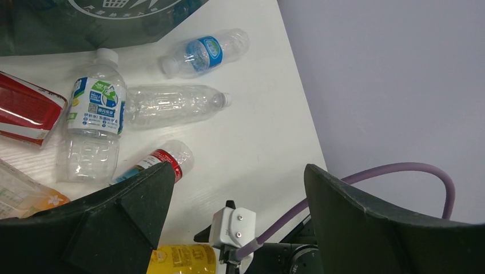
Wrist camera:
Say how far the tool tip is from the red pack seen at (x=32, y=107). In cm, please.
The fingertips are 27.1 cm from the red pack seen at (x=32, y=107).
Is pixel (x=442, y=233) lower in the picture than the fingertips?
Yes.
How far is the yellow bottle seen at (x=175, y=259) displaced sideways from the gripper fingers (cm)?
9.8 cm to the left, roughly.
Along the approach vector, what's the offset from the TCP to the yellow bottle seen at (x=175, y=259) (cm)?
Looks like 0.9 cm.
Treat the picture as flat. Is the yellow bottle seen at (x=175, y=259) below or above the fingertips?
The yellow bottle seen at (x=175, y=259) appears below the fingertips in the picture.
